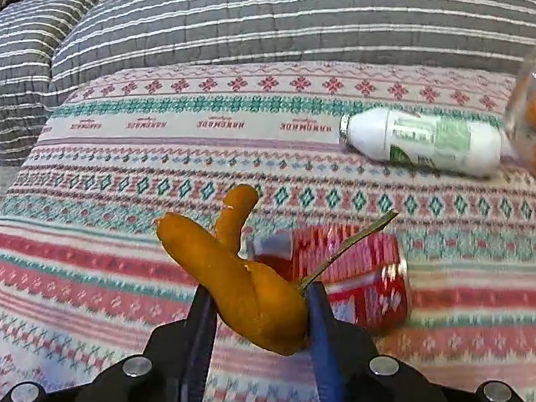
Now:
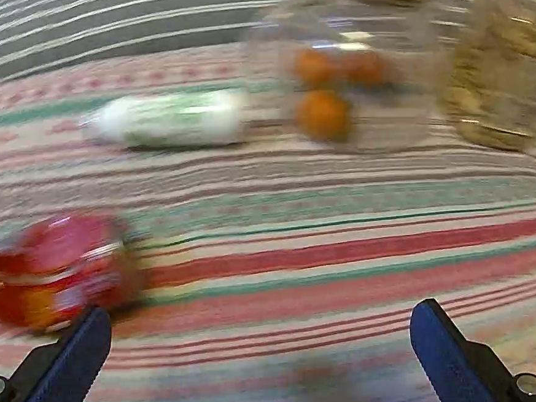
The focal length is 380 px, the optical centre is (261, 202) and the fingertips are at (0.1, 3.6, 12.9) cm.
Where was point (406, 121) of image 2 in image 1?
out of view
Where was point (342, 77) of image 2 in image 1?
out of view
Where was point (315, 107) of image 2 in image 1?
out of view
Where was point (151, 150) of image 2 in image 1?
[401, 167]
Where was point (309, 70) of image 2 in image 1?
out of view
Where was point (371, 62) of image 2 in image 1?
out of view
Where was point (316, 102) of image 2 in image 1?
out of view
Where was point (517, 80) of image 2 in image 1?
out of view
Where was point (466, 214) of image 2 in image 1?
out of view
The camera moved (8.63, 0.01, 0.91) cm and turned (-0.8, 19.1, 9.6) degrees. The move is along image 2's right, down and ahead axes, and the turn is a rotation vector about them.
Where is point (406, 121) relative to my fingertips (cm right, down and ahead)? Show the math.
In image 1: out of view, so can't triangulate
Depth by eye: about 26.3 cm
Right of the camera: about 10.8 cm
Down from the camera: about -6.0 cm
Offset = (right, down, depth) - fingertips = (10.8, -6.0, 26.3) - (0.1, 3.6, 12.9) = (10.7, -9.6, 13.4) cm
Between the fingers? no
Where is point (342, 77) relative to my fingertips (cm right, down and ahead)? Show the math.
In image 1: out of view, so can't triangulate
Depth by eye: about 24.2 cm
Right of the camera: about 5.5 cm
Down from the camera: about -8.4 cm
Offset = (right, down, depth) - fingertips = (5.5, -8.4, 24.2) - (0.1, 3.6, 12.9) = (5.4, -12.0, 11.3) cm
Between the fingers? no
